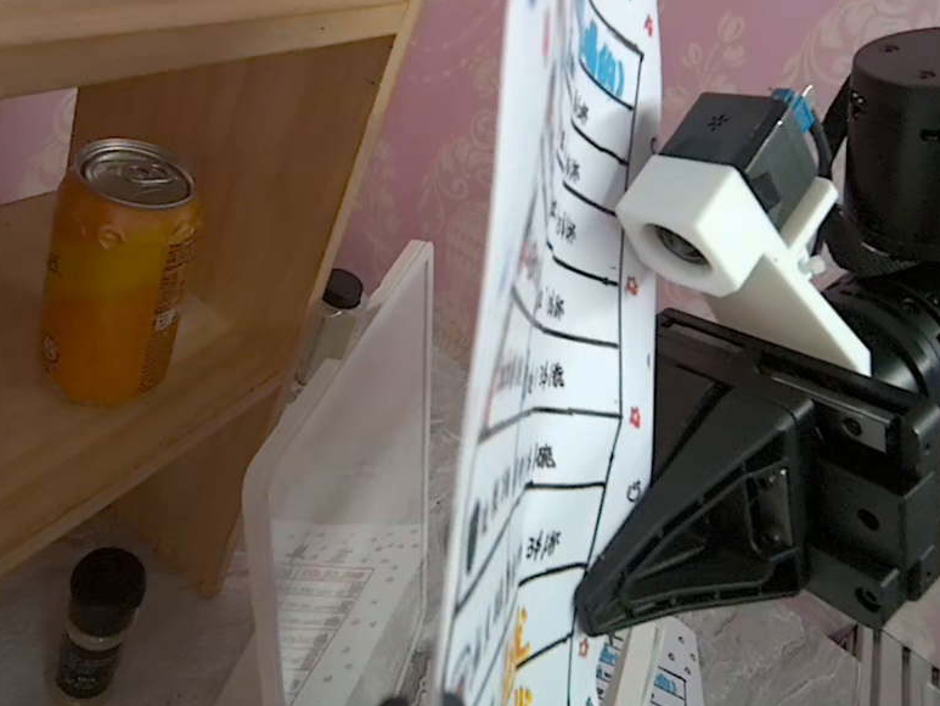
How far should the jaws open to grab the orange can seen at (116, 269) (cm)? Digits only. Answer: 6.1
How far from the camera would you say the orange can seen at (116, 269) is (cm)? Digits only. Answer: 36.4
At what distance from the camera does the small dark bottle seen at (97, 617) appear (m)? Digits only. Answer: 0.462
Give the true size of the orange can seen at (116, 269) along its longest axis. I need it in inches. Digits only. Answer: 4.8
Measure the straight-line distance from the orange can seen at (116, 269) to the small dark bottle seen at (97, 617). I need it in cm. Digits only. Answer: 21.3
